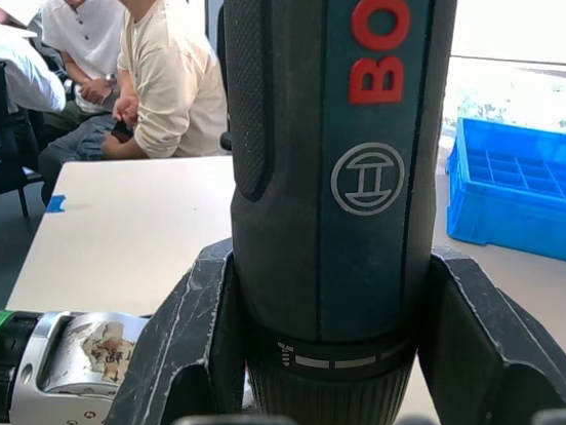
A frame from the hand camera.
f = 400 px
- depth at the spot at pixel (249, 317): 7.6 centimetres
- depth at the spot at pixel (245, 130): 6.3 centimetres
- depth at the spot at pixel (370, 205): 6.1 centimetres
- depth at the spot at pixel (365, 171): 5.9 centimetres
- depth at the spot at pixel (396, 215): 6.2 centimetres
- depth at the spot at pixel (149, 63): 96.5 centimetres
